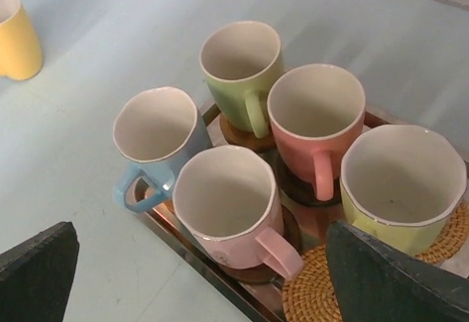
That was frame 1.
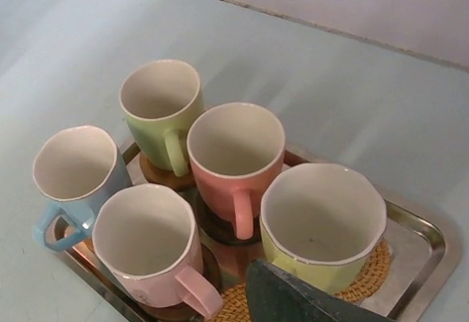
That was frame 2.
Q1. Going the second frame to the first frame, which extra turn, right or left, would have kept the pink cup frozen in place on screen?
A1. right

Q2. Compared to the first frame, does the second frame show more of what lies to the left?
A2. no

